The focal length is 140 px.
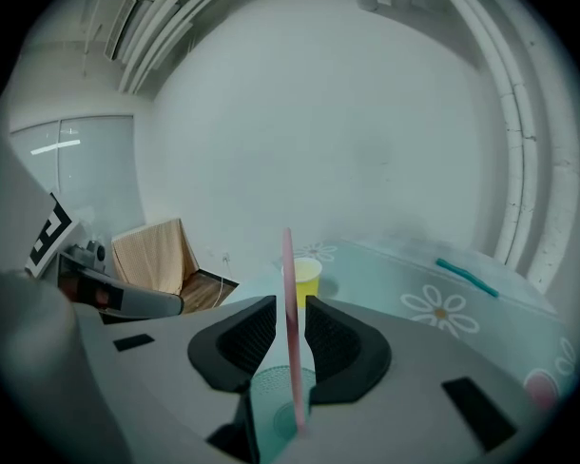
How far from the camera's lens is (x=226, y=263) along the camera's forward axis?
1.311 m

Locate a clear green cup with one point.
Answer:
[274,402]

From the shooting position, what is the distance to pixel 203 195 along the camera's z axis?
3.697 feet

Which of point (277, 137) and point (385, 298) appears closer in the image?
point (385, 298)

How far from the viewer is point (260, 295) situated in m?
0.302

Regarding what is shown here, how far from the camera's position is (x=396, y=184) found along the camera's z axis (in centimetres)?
54.1

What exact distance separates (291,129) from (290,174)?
24.0cm

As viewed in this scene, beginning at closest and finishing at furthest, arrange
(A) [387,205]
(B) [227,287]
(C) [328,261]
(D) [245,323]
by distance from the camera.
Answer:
(D) [245,323] → (C) [328,261] → (A) [387,205] → (B) [227,287]

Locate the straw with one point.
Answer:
(287, 298)

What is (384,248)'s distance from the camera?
41.2 centimetres

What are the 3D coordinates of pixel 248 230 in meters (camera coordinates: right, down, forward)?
(-0.301, -0.009, 1.023)

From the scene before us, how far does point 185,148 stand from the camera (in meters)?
1.052

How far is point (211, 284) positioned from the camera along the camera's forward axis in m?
1.470

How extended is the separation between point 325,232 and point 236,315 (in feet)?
2.411

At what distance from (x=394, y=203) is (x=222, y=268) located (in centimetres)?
149.9

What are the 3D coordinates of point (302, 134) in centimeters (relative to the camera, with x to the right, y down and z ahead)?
(6.6, -49.4, 64.2)

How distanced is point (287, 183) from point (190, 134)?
3.510 ft

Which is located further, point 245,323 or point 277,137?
point 277,137

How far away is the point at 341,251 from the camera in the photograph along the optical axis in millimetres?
442
